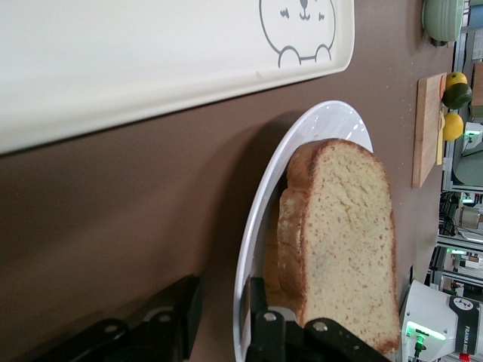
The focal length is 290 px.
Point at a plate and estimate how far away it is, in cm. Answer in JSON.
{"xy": [333, 118], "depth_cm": 21.0}
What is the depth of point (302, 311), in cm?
15.2
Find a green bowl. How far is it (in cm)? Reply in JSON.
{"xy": [441, 14], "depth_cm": 53.9}
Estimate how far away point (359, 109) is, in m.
0.33
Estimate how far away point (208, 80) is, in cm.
14.7
